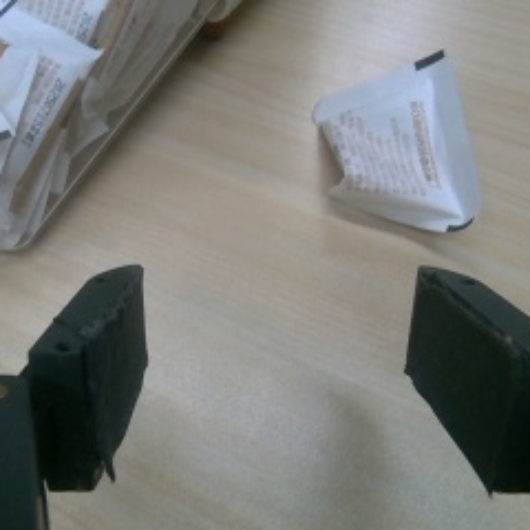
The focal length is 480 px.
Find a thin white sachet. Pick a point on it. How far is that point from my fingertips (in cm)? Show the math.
Where the fingertips would meet: at (270, 301), depth ≈ 11.2 cm
Thin white sachet: at (391, 122), depth ≈ 16.4 cm
Ahead = object depth − fingertip depth = 16.4 − 11.2 = 5.2 cm
Right of the fingertips ≈ 4.6 cm
Down from the fingertips ≈ -5.8 cm
Total distance = √(ahead² + right² + down²) = √(5.2² + 4.6² + (-5.8)²) = 9.0 cm
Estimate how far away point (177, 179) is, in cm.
16.4
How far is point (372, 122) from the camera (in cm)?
16.7
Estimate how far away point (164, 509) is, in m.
0.109
